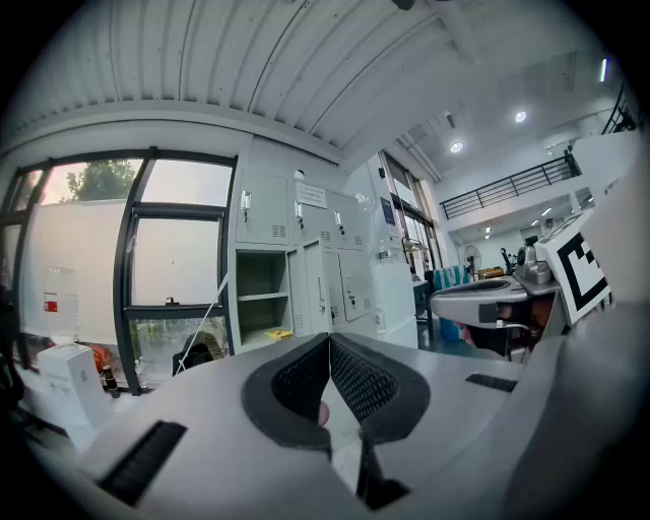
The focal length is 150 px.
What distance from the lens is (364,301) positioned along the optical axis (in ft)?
3.231

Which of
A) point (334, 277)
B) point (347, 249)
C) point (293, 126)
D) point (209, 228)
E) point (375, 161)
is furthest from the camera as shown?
point (375, 161)

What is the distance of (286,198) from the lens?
31.85 inches

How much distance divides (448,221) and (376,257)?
601.1cm

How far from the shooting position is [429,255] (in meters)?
3.926

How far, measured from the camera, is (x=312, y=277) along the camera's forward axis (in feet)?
2.043

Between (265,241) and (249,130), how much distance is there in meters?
1.366

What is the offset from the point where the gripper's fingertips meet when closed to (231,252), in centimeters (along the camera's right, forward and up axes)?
(-41.7, 48.7, 8.3)

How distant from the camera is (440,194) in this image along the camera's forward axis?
5.303 m

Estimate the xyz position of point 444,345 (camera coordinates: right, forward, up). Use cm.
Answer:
(141.6, 142.4, -104.1)

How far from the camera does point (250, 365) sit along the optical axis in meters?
0.065

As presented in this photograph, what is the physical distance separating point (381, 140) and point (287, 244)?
1.751m

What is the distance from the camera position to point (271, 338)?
0.644m

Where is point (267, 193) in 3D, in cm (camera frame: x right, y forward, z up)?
(-30.9, 74.5, 34.9)

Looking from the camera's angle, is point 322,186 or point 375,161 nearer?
point 322,186

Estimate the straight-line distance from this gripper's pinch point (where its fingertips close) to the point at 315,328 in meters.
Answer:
0.532

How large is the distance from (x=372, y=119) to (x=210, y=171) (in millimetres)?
1918

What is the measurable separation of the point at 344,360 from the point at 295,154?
192.1 centimetres

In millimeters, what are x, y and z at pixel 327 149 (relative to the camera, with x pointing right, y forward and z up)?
(17, 1664, 1359)

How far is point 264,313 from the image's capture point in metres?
0.983

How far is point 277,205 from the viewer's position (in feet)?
2.522

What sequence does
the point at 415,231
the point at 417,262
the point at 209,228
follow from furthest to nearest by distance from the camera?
1. the point at 415,231
2. the point at 417,262
3. the point at 209,228

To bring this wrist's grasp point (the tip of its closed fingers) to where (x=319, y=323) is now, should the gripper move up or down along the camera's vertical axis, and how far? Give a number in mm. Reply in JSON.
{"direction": "down", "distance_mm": 198}

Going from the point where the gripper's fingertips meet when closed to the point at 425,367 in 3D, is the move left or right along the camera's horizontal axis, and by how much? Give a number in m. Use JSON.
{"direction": "right", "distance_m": 0.039}

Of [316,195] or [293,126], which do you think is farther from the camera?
[293,126]

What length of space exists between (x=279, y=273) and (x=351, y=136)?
1968mm

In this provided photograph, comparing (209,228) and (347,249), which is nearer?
(347,249)
